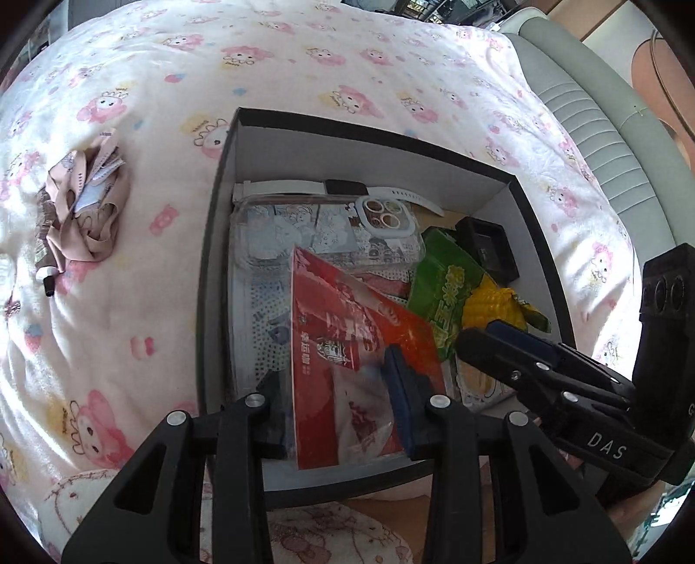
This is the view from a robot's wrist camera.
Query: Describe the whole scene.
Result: A black gripper reaches over an open box of small items, including a red packet, a green packet, a clear case and a watch with a pale strap. The box sits on a white sheet printed with pink cartoon characters, with a crumpled pinkish cloth lying to its left. A pale green padded surface is visible at the upper right.
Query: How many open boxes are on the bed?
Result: There is one open box on the bed.
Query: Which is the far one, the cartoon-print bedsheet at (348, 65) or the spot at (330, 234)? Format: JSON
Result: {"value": "cartoon-print bedsheet"}
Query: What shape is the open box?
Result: The open box is rectangular.
